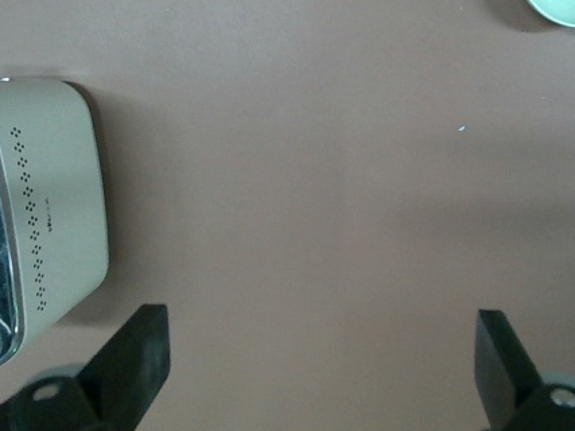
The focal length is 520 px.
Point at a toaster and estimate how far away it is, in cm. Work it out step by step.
Pixel: (15, 248)
Endpoints: (14, 78), (14, 354)
Apparent size = 354 - 78 = 276 px
Real size ≈ 25.3 cm
Depth = focal length · real size / apparent size = 520 · 25.3 / 276 = 47.7 cm
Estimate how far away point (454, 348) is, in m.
0.61
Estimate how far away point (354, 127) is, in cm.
58.3
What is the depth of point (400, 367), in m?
0.62
